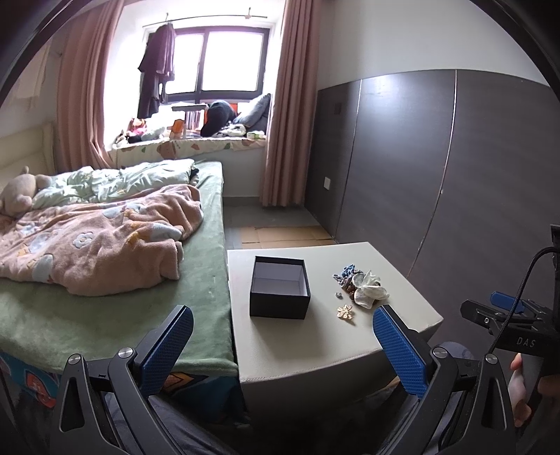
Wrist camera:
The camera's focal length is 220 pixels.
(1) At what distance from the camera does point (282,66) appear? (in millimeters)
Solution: Close to 1310mm.
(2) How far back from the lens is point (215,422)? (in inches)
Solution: Roughly 11.1in from the viewpoint.
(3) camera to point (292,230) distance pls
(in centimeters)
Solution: Approximately 167.6cm.
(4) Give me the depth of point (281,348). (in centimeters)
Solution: I'd say 31.8cm.
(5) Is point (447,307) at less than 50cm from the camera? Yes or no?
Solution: No.
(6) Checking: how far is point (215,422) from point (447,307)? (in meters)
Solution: They're about 0.863m apart.
